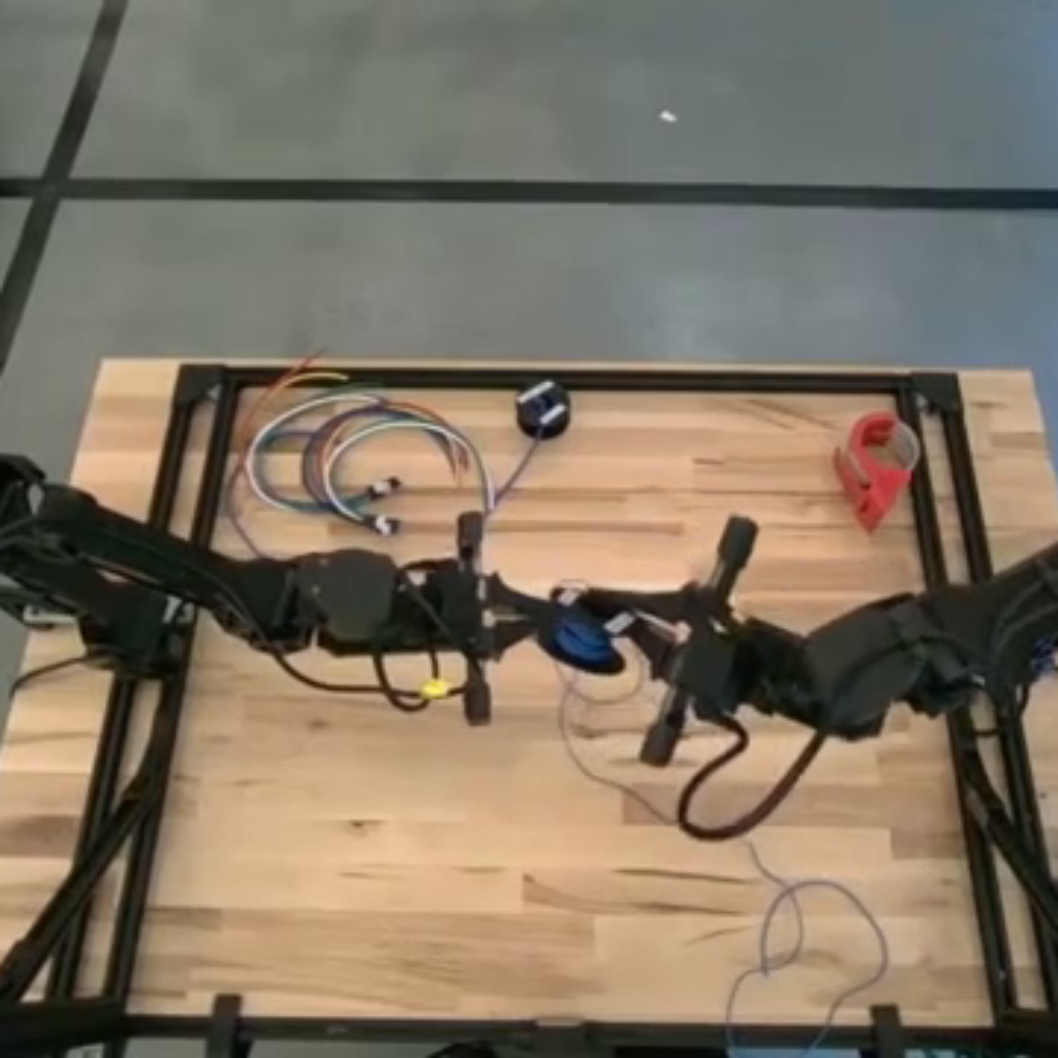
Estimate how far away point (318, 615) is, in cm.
76.1
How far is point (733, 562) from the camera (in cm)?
62.1
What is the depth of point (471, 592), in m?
0.753
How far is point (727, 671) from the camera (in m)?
0.571
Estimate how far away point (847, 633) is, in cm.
55.1
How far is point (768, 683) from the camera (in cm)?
62.0
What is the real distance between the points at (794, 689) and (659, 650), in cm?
9.2
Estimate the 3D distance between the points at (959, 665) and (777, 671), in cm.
11.9
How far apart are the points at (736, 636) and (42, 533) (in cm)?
50.1
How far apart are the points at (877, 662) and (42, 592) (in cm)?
69.1
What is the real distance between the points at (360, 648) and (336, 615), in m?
0.090
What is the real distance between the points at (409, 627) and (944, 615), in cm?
41.6
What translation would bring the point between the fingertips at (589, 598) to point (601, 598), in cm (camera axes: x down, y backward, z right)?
-0.1, 0.9, 0.8
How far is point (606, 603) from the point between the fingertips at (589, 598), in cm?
1.7
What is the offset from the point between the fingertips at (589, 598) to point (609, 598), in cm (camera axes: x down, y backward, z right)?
-0.1, 1.1, 1.4
